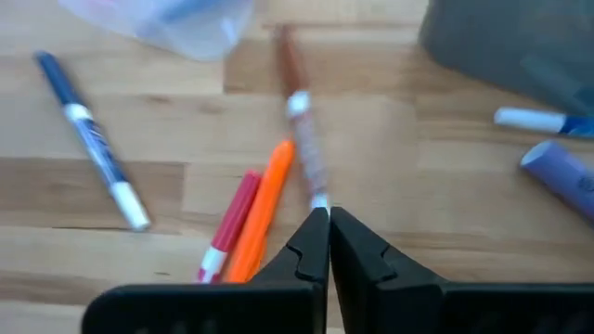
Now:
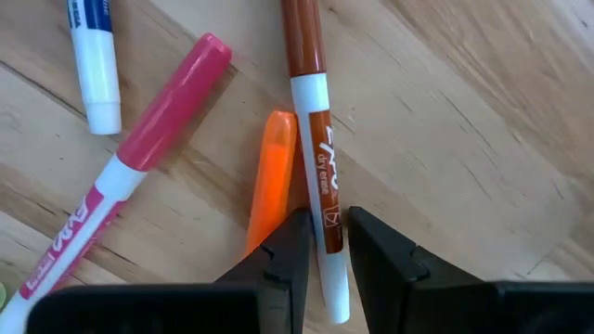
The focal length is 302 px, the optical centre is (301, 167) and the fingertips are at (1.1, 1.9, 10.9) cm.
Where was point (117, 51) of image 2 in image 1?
[134, 189]
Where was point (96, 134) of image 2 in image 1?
[136, 229]
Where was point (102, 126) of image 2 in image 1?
[139, 223]
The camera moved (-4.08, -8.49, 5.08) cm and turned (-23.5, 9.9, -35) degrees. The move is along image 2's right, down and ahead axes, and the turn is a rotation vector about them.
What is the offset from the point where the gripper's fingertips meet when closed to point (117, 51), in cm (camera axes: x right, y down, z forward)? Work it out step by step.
Match in image 1: (134, 189)
Lens distortion: small
Corrected for the turn = (134, 189) rotated by (23.5, -9.9, 35) degrees = (96, -88)
Parallax in y = -88 - 51 = -139 px
Pixels from centre = -88 - 167 = -255 px
Depth = (focal length · move down - pixels from centre · move ahead) / parallax = (302 · (-8.49) - (-255) · 5.08) / (-139) = (-2563.98 - (-1295.4)) / (-139) = -1268.58 / (-139) = 9.1 cm
Right of the camera = (x - centre x) · depth / focal length = (117 - 301) · 9.1 / 302 = -5.5 cm
Down from the camera = (y - centre y) · depth / focal length = (51 - 167) · 9.1 / 302 = -3.5 cm
From the fingertips = (right, down, depth) - fingertips = (-5.5, -3.5, 9.1) - (1.1, 1.9, 10.9) = (-6.6, -5.4, -1.8) cm
Would the fingertips close on that exact spot? no
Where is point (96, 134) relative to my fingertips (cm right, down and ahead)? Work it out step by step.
Match in image 1: (136, 229)
Lens distortion: small
Corrected for the turn = (136, 229) rotated by (23.5, -9.9, 35) degrees = (80, -37)
Parallax in y = -37 - 134 = -171 px
Pixels from centre = -37 - 167 = -204 px
Depth = (focal length · move down - pixels from centre · move ahead) / parallax = (302 · (-8.49) - (-204) · 5.08) / (-171) = (-2563.98 - (-1036.32)) / (-171) = -1527.66 / (-171) = 8.9 cm
Right of the camera = (x - centre x) · depth / focal length = (96 - 301) · 8.9 / 302 = -6.0 cm
Down from the camera = (y - centre y) · depth / focal length = (134 - 167) · 8.9 / 302 = -1.0 cm
From the fingertips = (right, down, depth) - fingertips = (-6.0, -1.0, 8.9) - (1.1, 1.9, 10.9) = (-7.1, -2.9, -2.0) cm
Would the fingertips close on that exact spot? no
